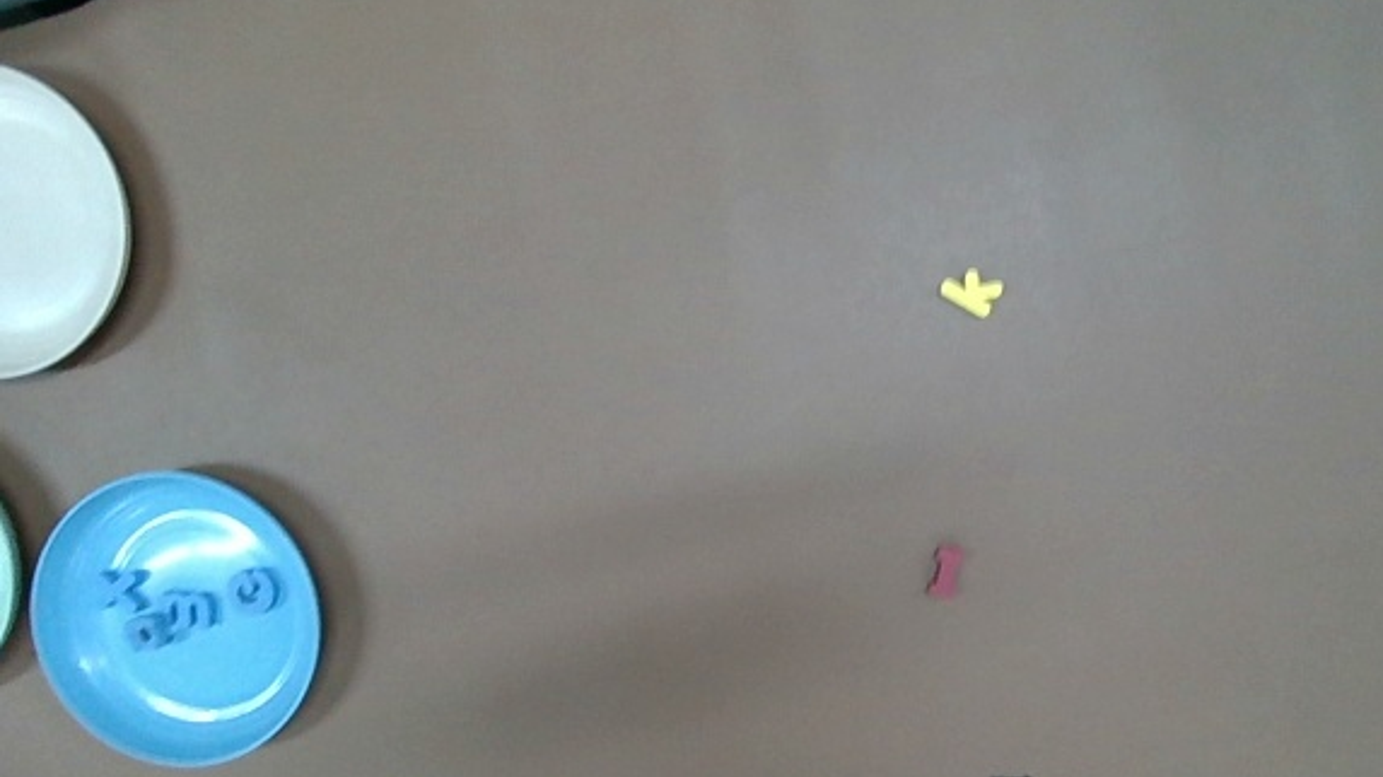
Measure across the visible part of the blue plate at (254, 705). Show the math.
Real span ≈ 20.1 cm
Edge pixels: (177, 471), (177, 766)
Span in pixels = 766 − 471 = 295 px
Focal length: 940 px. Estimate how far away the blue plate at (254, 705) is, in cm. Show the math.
Distance = focal length × real span / span in pixels = 940 × 20.1 / 295 = 64.0 cm
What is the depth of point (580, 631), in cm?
61.7
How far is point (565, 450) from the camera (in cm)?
60.5
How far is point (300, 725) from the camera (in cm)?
63.8
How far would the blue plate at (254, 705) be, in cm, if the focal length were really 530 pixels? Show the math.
Distance = focal length × real span / span in pixels = 530 × 20.1 / 295 = 36.1 cm
